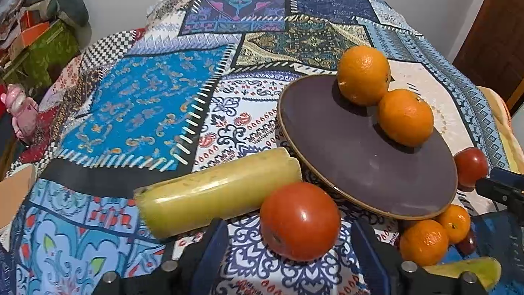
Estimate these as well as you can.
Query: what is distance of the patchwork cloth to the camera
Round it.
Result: 20 centimetres
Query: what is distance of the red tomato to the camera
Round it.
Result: 11 centimetres
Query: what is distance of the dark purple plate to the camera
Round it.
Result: 18 centimetres
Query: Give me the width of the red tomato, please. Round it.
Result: 4 centimetres
